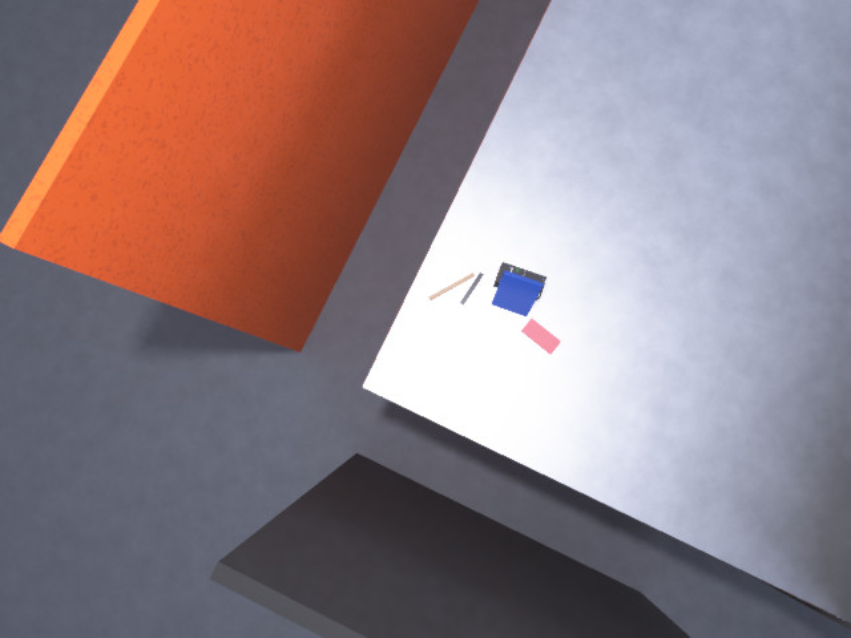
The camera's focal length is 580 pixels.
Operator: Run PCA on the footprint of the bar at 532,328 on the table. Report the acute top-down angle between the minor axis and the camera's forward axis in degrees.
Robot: 39
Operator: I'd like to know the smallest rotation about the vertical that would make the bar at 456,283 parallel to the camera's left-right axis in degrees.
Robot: 29
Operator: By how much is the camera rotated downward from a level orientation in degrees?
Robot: 82
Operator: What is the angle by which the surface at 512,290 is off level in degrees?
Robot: 58
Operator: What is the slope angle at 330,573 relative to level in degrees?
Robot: 90
